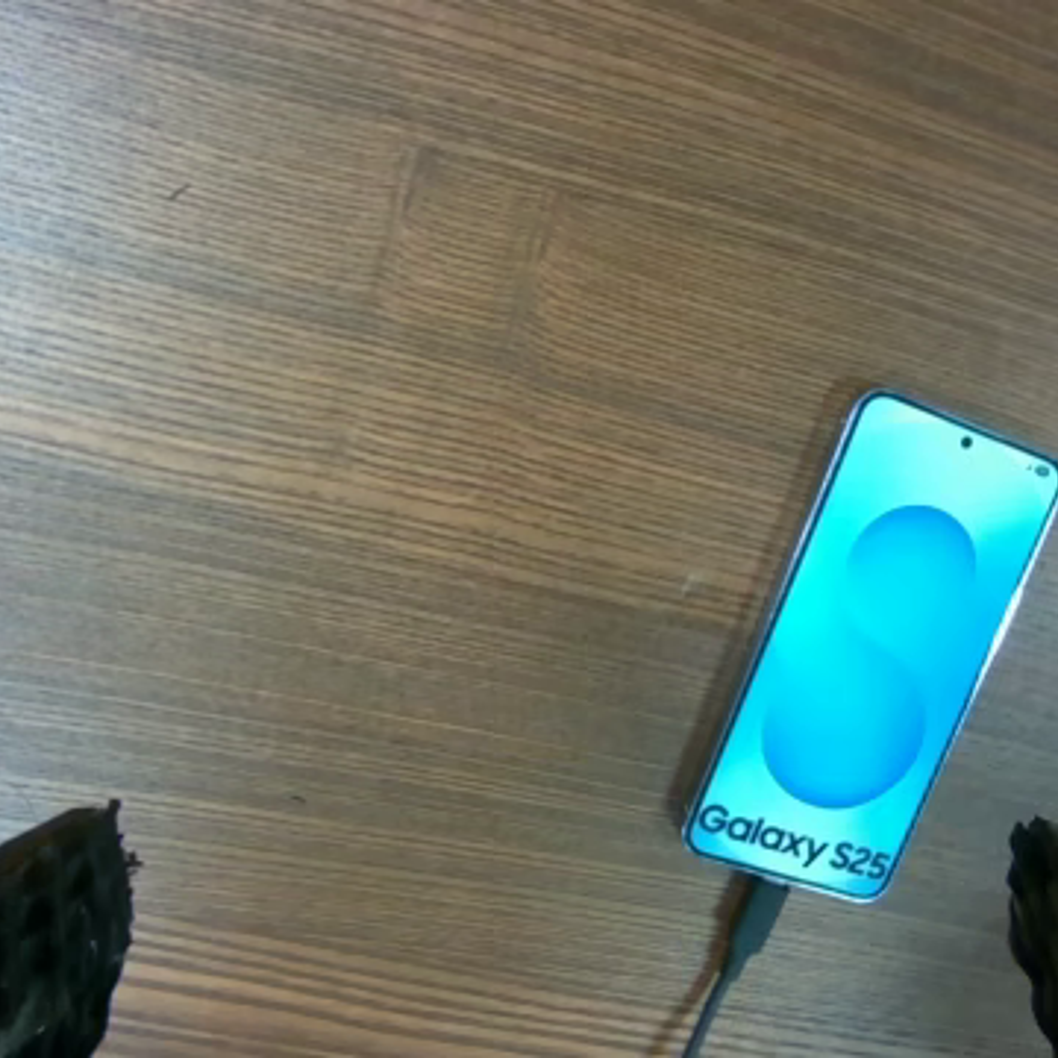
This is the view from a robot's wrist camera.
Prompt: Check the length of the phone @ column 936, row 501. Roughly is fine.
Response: 15 centimetres

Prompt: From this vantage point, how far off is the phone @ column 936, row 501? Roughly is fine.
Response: 27 centimetres

